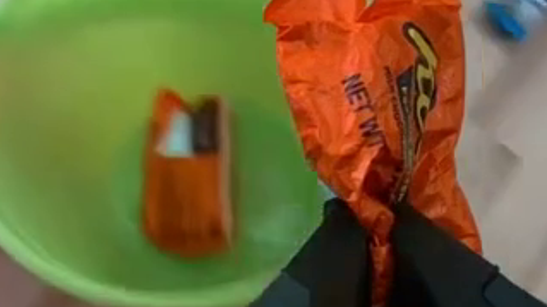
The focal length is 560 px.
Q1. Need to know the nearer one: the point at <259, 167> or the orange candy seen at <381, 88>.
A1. The orange candy seen at <381, 88>.

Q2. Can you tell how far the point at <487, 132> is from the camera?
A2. Roughly 30.7 centimeters.

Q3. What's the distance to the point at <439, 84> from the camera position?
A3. Roughly 10.2 centimeters.

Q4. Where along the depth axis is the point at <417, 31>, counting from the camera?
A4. Roughly 10.0 centimeters.

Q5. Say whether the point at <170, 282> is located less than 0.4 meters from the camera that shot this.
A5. Yep.

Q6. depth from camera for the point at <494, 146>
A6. Roughly 30.4 centimeters.

